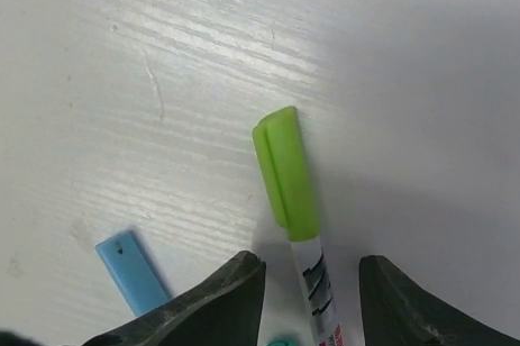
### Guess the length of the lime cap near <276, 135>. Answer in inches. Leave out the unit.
1.6

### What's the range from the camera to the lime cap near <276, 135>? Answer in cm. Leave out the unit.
13.5

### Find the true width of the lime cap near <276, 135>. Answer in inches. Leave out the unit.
0.5

